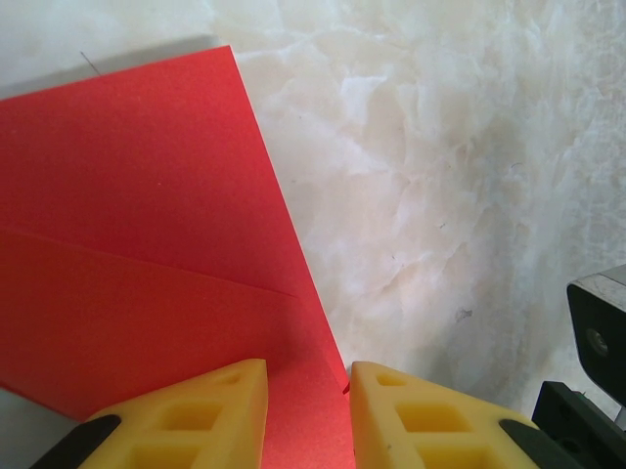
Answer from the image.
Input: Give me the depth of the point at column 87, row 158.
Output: 6.5cm
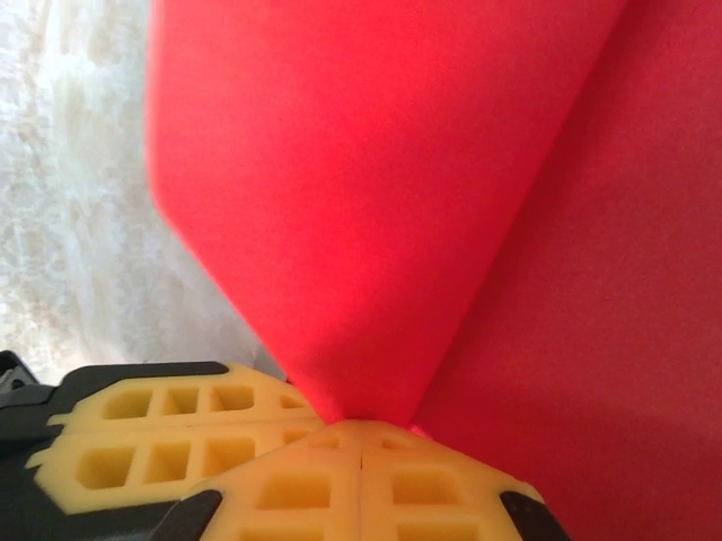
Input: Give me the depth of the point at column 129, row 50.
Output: 16.8cm
